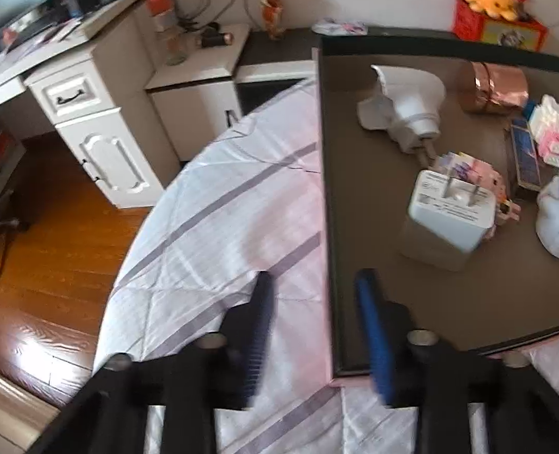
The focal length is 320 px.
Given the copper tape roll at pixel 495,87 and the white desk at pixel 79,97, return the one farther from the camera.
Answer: the white desk
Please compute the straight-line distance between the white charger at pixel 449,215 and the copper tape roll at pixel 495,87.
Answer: approx. 0.152 m
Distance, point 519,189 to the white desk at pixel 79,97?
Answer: approx. 0.969 m
